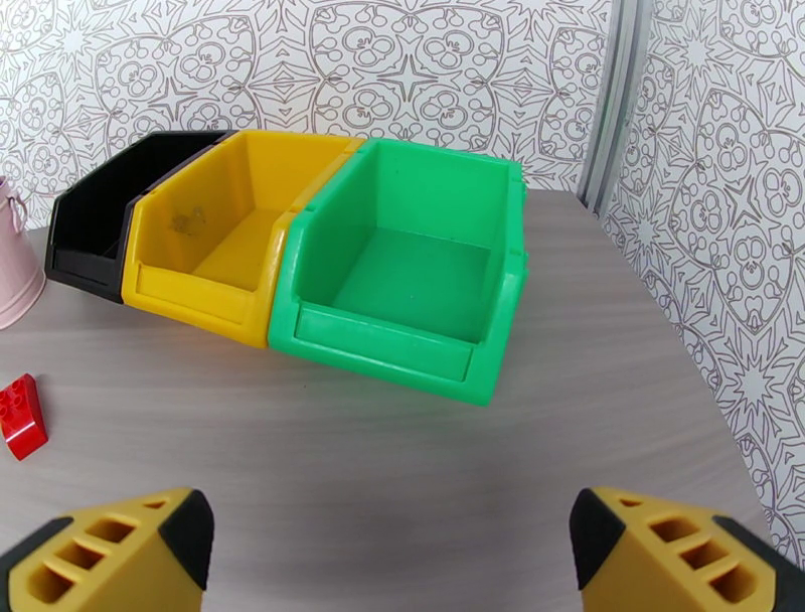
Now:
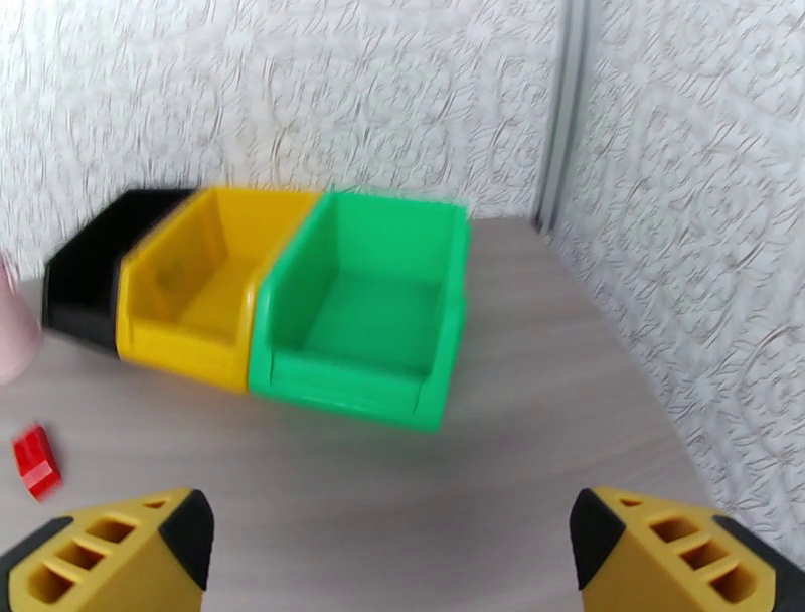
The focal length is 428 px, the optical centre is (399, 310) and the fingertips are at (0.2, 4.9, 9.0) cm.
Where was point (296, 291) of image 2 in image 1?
[329, 242]
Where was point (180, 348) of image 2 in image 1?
[194, 297]
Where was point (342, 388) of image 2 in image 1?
[380, 348]
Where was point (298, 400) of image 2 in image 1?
[326, 358]
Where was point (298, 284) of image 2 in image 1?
[332, 235]
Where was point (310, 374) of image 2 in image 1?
[342, 331]
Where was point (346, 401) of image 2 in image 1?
[383, 363]
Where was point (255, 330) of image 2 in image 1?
[280, 279]
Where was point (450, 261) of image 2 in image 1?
[506, 218]
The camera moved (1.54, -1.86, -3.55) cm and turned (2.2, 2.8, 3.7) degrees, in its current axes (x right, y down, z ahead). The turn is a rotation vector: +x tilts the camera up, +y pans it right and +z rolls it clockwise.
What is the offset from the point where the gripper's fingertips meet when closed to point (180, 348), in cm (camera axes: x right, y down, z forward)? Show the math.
Match in image 1: (194, 297)
Lens distortion: too large to triangulate
Depth: about 25.4 cm
Right of the camera: about -14.5 cm
Down from the camera: about 2.6 cm
From the fingertips = (right, down, depth) - fingertips = (-14.5, 2.6, 25.4) - (0.2, 4.9, 9.0) = (-14.7, -2.3, 16.4) cm
Between the fingers? no
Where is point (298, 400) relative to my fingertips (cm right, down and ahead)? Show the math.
Match in image 1: (326, 358)
Lens distortion: small, but the shift is too small to rely on once the turn is undone
Depth: about 24.5 cm
Right of the camera: about -6.0 cm
Down from the camera: about 5.3 cm
From the fingertips = (right, down, depth) - fingertips = (-6.0, 5.3, 24.5) - (0.2, 4.9, 9.0) = (-6.2, 0.4, 15.5) cm
Between the fingers? no
